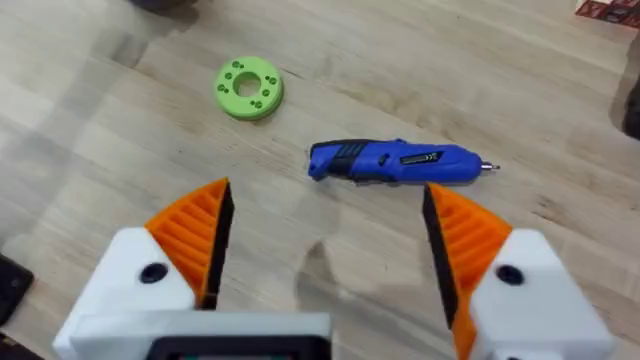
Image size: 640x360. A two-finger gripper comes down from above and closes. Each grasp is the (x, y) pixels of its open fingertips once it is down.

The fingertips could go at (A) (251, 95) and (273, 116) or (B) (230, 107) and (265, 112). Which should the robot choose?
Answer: A

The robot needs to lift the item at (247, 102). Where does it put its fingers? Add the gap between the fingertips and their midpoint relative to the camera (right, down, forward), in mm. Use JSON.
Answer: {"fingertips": [[250, 90], [286, 73]], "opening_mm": 54, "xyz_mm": [-76, -125, 498]}

